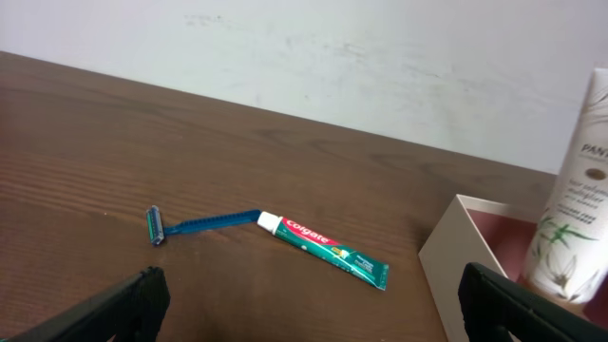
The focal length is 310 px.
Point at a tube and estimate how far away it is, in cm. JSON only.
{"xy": [326, 248], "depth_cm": 31.6}
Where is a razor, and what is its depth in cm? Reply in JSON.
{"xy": [205, 223], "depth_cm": 32.1}
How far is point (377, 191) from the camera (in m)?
0.460
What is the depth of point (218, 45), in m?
0.547
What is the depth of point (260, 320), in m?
0.253
